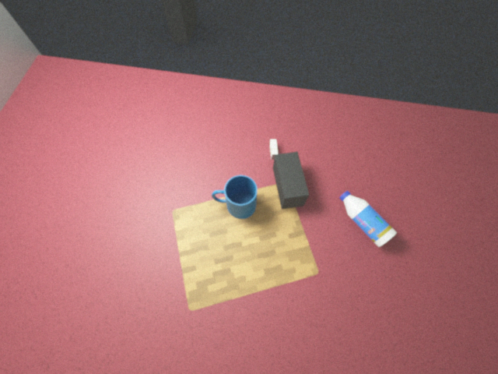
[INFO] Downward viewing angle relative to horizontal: 65°
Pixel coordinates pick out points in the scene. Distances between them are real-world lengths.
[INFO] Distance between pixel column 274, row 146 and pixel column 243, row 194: 0.17 m
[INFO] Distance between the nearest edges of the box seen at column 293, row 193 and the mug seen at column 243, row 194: 0.07 m
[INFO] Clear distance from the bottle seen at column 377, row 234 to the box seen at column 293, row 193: 0.10 m
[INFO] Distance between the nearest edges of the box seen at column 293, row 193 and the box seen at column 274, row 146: 0.03 m
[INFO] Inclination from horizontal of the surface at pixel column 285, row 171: 0°
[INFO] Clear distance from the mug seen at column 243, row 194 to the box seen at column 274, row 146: 0.13 m
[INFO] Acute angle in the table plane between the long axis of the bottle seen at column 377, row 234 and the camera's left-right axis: 53°
